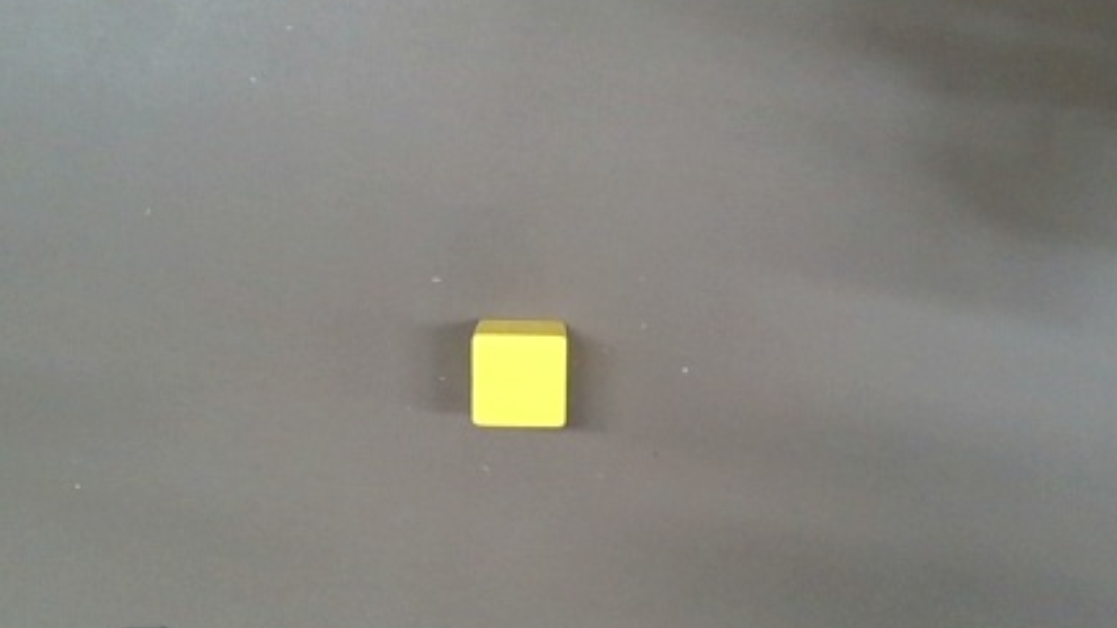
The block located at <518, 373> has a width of 5.3 centimeters.
